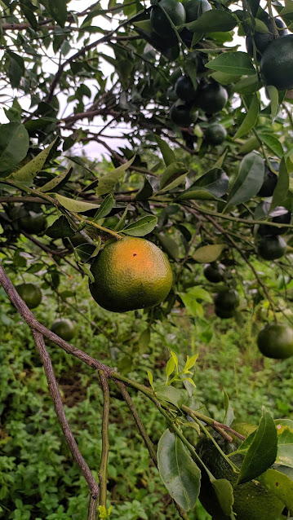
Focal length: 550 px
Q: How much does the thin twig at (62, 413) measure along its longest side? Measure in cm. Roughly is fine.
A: ~13 cm.
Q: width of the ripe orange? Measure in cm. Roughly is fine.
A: ~7 cm.
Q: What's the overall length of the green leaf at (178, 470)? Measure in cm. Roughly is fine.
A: ~6 cm.
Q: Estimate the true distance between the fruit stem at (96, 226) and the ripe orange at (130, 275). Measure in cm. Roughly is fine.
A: ~5 cm.
